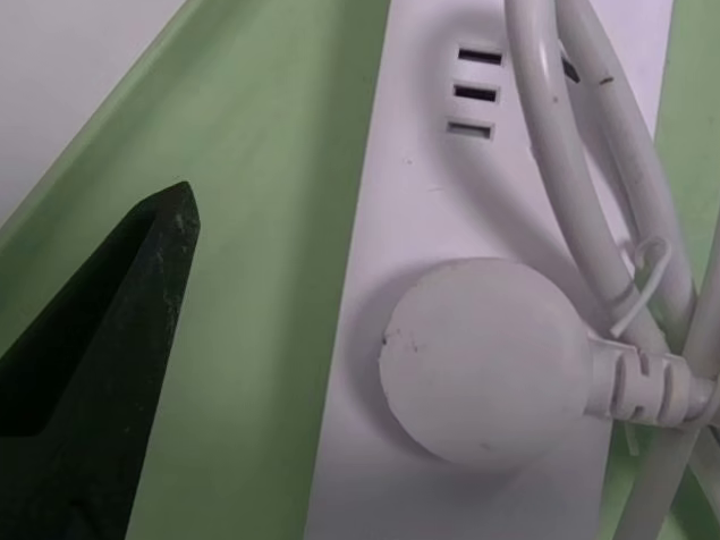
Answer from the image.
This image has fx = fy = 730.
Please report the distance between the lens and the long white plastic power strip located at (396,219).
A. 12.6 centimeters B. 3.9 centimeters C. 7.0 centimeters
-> A
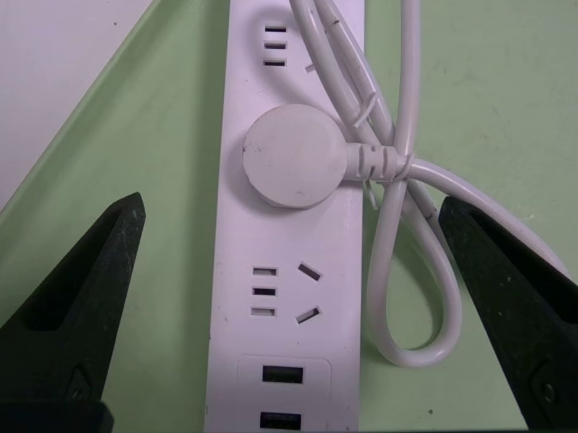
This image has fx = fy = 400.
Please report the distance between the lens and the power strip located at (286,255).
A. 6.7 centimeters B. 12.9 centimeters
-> B
